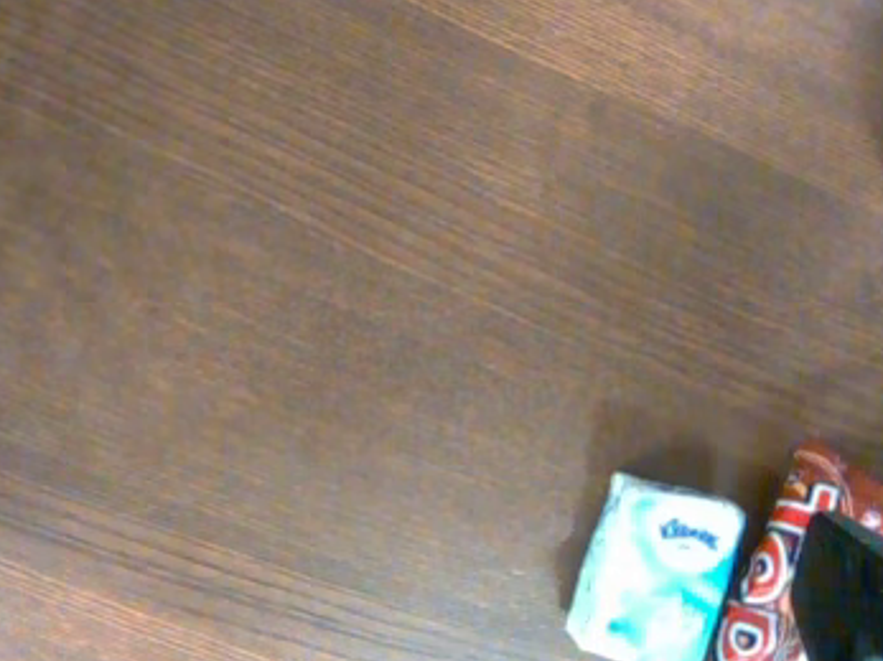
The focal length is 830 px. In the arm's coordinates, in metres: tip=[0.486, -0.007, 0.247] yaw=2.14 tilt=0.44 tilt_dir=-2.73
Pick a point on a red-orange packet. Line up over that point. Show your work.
Red-orange packet: pixel (757, 652)
Going straight down, the gripper lands at: (345, 341)
Offset right in the image: about 0.169 m
Offset up in the image: about -0.124 m
Image right, in the arm's axes = (cos(yaw), sin(yaw)) = (cos(2.14), sin(2.14)) = (-0.539, 0.842)
Image up, in the arm's axes = (-sin(yaw), cos(yaw)) = (-0.842, -0.539)
Move = offset right * image right + offset up * image up = 0.169 * (-0.539, 0.842) + (-0.124) * (-0.842, -0.539) = (0.013, 0.209) m
Goal = tip + move = (0.486, -0.007) + (0.013, 0.209) = (0.499, 0.202) m
Length of the move = sqrt(0.013^2 + 0.209^2) = 0.209 m
Lined up already (within 0.02 m)? 0.209 >= 0.02, so no
